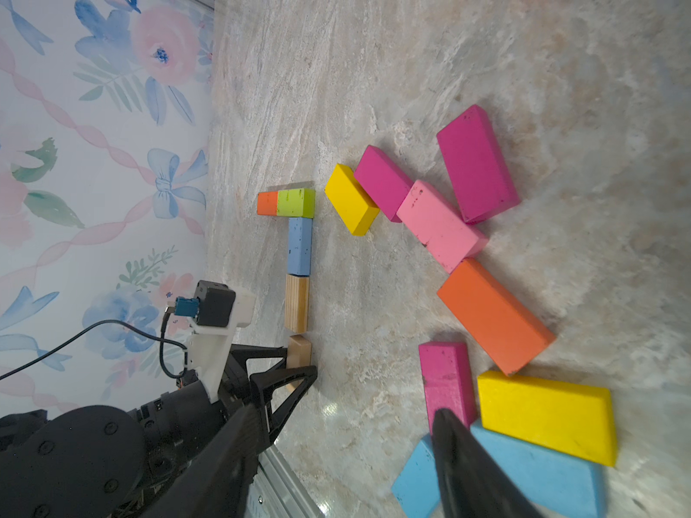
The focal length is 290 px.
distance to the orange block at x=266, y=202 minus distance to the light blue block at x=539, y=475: 24.3 cm
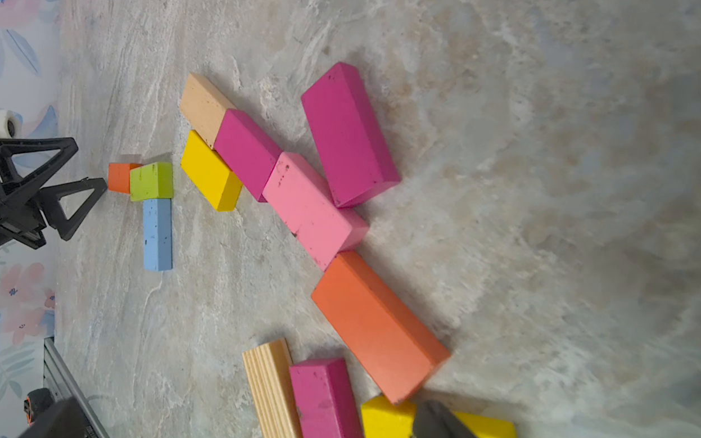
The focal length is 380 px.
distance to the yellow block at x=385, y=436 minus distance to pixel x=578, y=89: 2.5 cm
